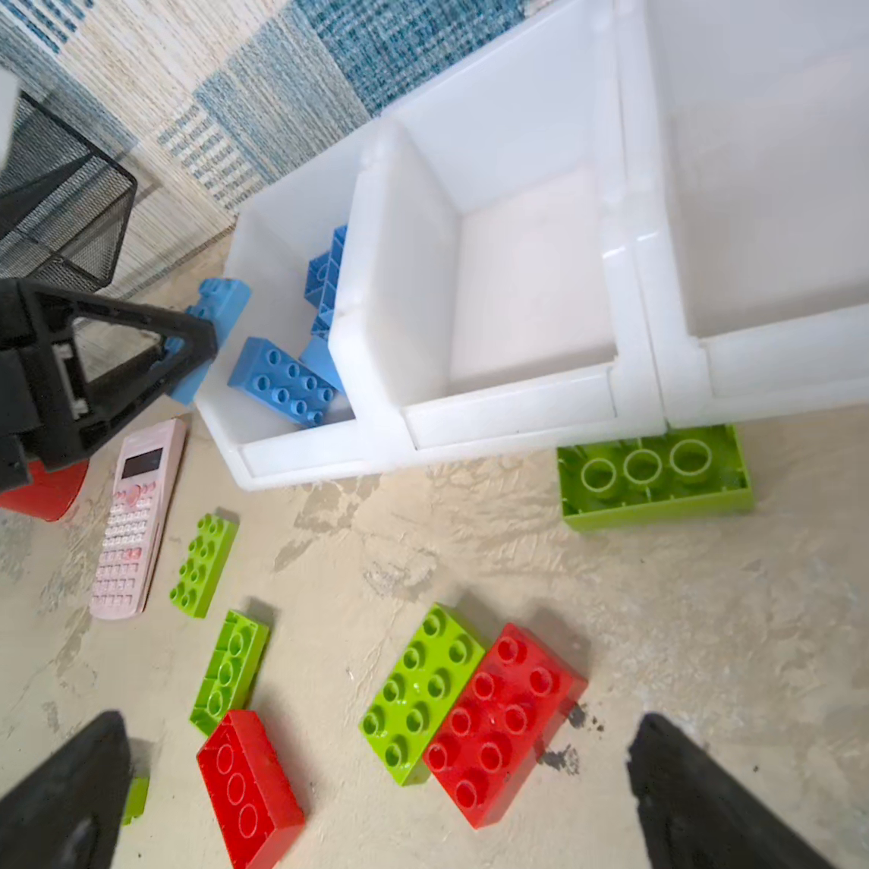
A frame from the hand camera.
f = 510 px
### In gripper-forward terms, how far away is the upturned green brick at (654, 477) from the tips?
Around 11.0 cm.

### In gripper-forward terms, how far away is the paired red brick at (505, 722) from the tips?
Around 6.5 cm.

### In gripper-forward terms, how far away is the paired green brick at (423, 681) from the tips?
Around 9.3 cm.

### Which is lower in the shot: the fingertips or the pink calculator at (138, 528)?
The fingertips.

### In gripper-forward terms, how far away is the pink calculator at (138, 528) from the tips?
Around 28.4 cm.

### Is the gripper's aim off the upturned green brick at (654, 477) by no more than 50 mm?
No.

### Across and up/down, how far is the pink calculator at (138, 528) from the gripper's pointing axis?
Left by 19.3 cm and down by 15.3 cm.

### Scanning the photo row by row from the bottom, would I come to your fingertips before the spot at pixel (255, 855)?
No.

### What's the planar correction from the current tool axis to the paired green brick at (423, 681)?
Right by 2.0 cm and down by 9.5 cm.

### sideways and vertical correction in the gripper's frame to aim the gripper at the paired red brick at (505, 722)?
Right by 4.7 cm and down by 8.3 cm.

